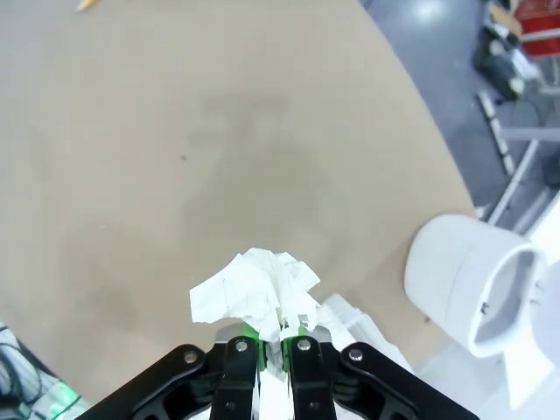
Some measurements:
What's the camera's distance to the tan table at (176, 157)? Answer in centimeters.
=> 29.8 centimeters
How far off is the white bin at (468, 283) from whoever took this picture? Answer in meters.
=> 0.266 meters
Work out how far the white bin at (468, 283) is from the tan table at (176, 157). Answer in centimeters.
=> 31.1 centimeters
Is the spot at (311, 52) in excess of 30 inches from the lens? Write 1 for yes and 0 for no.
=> 0
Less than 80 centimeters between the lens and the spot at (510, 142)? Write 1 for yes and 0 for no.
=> 0
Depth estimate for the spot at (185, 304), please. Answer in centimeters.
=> 33.6 centimeters
